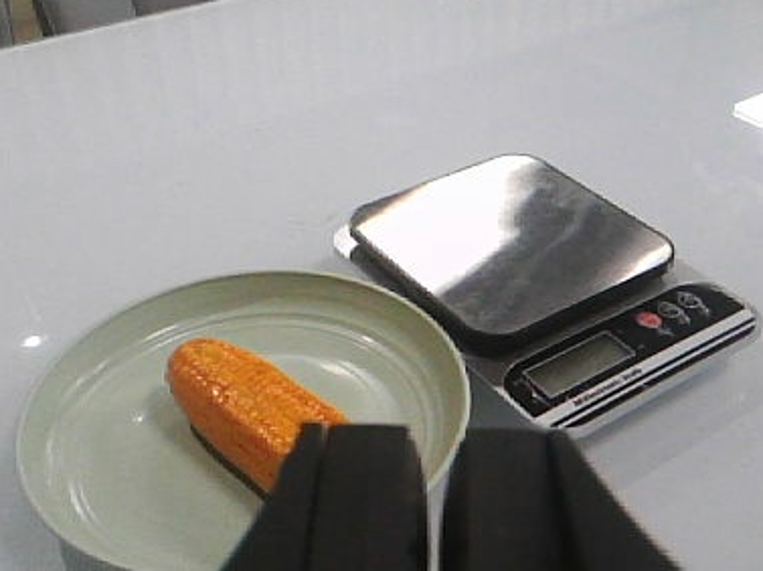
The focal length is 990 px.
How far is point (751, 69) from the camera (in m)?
0.809
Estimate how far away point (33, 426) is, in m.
0.436
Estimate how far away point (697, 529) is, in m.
0.424
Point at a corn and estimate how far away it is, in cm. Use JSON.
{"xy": [241, 403], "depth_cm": 42.1}
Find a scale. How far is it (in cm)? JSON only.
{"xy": [565, 300], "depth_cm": 49.3}
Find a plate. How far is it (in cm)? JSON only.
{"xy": [120, 478], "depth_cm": 43.3}
